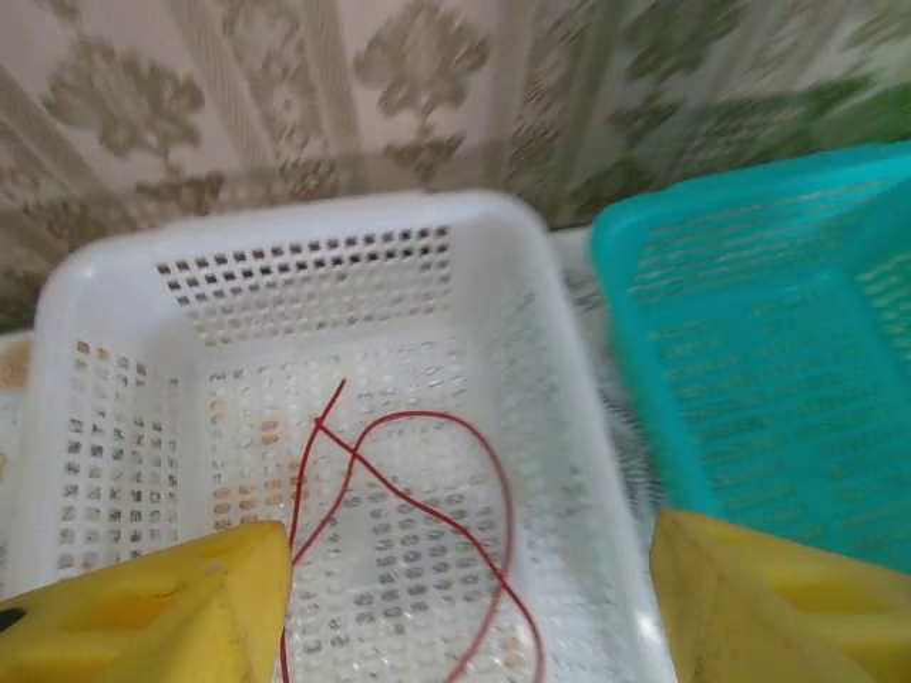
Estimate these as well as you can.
the teal basket at pixel [757, 283] offset left or right of the gripper: right 0.217 meters
TCP approach offset of the teal basket at pixel [757, 283]: 0.317 meters
fingertips to the white basket at pixel [194, 345] along approach axis: 0.234 meters
required lateral move for the white basket at pixel [194, 345]: left
